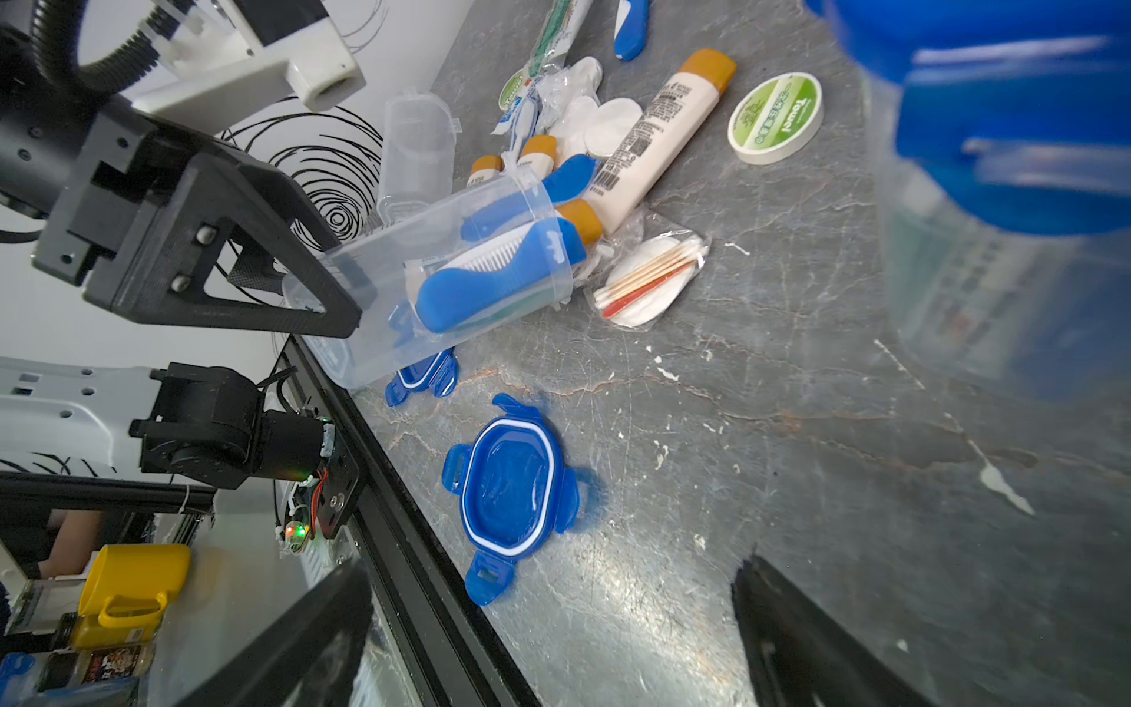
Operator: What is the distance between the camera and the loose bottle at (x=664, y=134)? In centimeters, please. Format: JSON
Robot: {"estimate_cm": 23.9}
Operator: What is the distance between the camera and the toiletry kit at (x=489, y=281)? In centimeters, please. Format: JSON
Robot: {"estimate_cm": 20.6}
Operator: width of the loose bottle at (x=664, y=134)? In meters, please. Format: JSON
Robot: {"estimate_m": 0.033}
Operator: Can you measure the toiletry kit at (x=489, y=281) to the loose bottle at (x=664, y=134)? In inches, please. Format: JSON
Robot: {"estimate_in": 5.4}
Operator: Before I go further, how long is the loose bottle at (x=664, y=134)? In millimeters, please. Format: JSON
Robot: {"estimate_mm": 116}
